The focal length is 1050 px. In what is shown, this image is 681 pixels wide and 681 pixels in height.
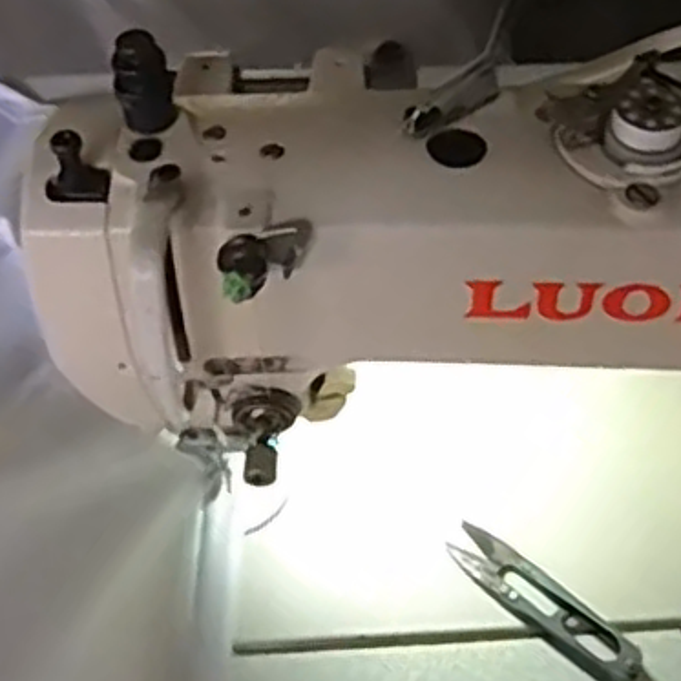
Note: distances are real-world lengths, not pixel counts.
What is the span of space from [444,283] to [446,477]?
0.217 metres

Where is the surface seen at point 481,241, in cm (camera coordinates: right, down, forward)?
(4.7, -3.3, 35.1)

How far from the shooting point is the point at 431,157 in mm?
364

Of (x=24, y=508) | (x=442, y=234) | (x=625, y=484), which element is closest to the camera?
(x=442, y=234)

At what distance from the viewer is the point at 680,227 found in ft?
1.134

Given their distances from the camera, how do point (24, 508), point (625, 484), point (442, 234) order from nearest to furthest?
point (442, 234), point (24, 508), point (625, 484)

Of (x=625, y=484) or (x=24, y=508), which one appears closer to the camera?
(x=24, y=508)

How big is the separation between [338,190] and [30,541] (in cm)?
21.0

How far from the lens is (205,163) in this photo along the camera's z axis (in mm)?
365

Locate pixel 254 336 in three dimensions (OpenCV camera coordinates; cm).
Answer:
(-3.1, -0.2, 39.2)

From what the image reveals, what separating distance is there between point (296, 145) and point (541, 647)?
258mm

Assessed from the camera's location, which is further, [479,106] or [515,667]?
[515,667]

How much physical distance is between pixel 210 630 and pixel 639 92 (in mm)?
300

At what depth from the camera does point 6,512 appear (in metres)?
0.466

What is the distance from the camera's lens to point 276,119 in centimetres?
37.8

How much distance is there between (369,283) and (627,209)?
92 mm

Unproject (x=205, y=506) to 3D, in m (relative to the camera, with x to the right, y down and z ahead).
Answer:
(-0.064, 0.079, 0.531)

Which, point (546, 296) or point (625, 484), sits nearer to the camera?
point (546, 296)

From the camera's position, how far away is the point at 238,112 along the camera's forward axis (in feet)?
1.254

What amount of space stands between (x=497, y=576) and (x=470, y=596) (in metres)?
0.047

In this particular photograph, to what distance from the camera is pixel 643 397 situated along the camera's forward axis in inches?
20.80

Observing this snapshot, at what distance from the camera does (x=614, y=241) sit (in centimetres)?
34.9

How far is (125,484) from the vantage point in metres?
0.498
